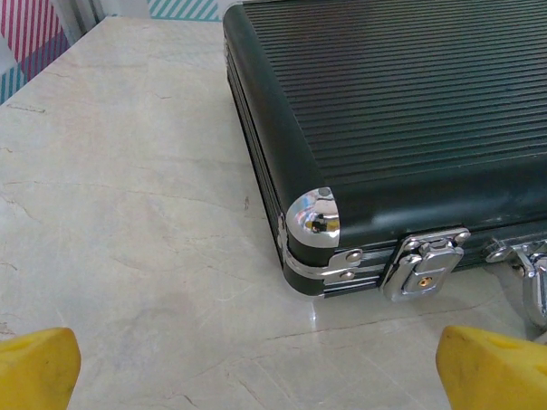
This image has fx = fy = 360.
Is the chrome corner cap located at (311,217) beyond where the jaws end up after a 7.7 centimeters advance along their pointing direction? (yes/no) No
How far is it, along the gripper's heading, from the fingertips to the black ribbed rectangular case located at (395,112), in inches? 4 inches
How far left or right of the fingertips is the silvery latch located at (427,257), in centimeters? 6 centimeters to the right
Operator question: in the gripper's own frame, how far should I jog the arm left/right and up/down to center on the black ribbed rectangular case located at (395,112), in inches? 2 inches to the right and 2 inches up
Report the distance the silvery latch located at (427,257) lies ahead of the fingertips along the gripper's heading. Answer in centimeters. 4 centimeters
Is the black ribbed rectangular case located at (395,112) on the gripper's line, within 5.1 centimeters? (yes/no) No
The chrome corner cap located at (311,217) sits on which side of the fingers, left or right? Right
